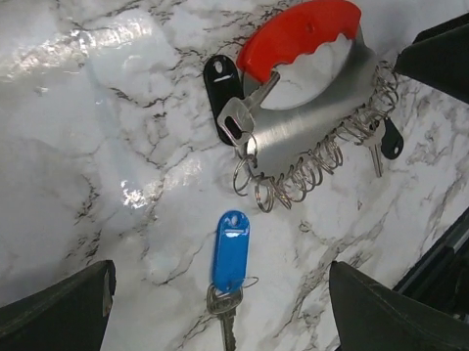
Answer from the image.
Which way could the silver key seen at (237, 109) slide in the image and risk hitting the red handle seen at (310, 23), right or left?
right

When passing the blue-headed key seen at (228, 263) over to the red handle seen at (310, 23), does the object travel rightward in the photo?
yes

